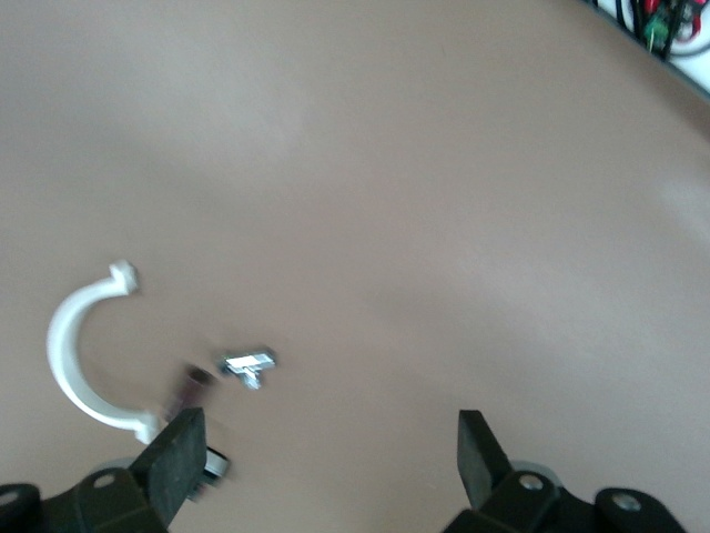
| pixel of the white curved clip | x=63, y=354 |
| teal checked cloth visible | no |
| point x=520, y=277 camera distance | 47.2 cm |
